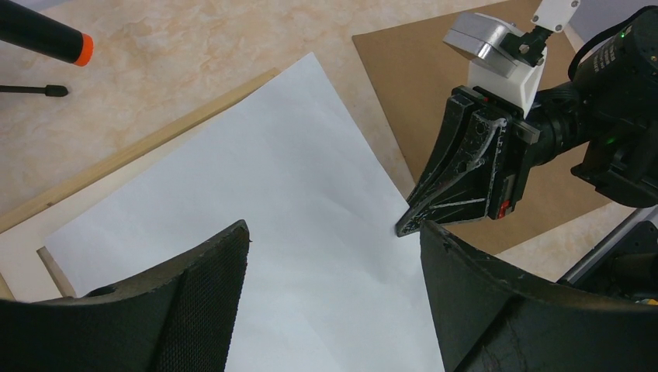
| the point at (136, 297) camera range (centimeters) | 6.7 |
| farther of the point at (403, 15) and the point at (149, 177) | point at (403, 15) |
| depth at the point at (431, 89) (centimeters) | 51.7 |
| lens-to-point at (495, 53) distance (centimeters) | 21.2 |
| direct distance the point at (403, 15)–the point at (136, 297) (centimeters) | 58.2 |
